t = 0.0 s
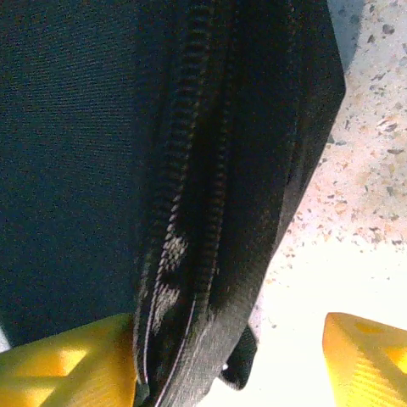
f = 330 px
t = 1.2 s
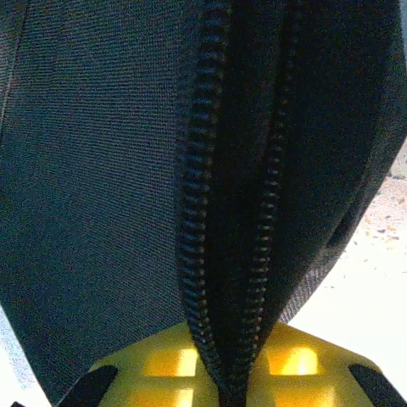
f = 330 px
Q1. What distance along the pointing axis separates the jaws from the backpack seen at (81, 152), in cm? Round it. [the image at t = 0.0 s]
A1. 9

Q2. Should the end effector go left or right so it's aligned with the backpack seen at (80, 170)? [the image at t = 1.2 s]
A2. left

